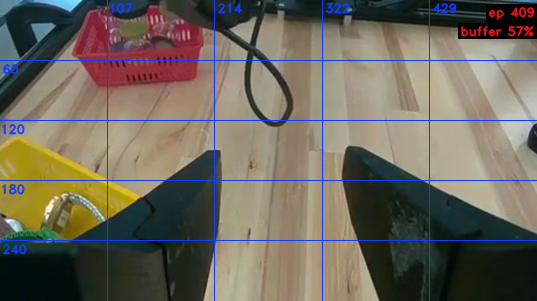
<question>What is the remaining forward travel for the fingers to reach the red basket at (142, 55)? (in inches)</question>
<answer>13.3 inches</answer>
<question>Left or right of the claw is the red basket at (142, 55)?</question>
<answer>Left</answer>
